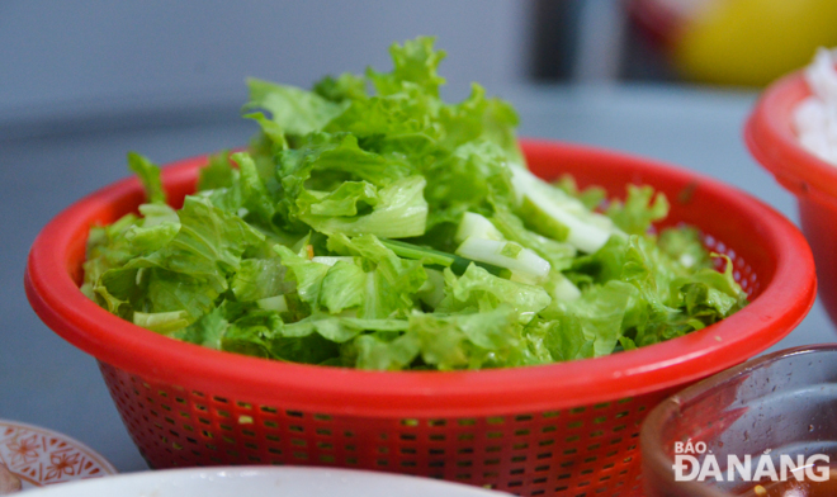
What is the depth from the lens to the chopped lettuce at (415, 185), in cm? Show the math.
Edges: (80, 285), (742, 289)
Actual span parallel to the image plane: about 19.7 cm
Apparent span = sqrt((742 - 80)^2 + (289 - 285)^2) = 662 px
Focal length: about 1990 px
Depth = focal length * actual span / apparent span = 1990 * 19.7 / 662 = 59.2 cm
